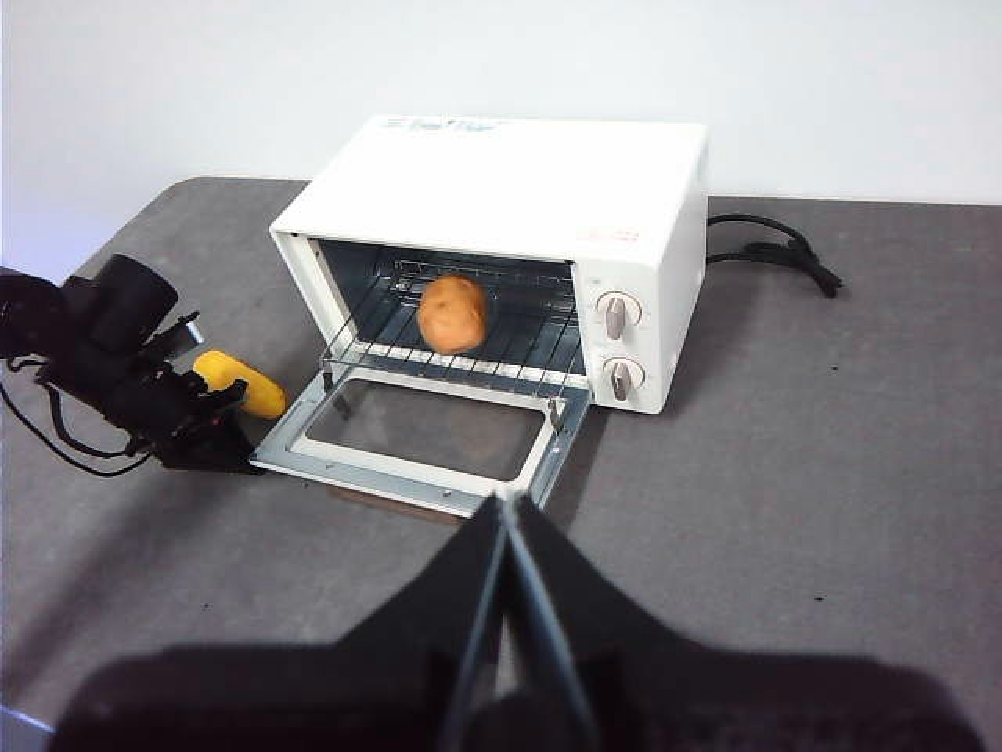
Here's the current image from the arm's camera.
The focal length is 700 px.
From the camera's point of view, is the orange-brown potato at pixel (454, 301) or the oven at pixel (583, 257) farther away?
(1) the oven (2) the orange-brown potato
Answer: (2)
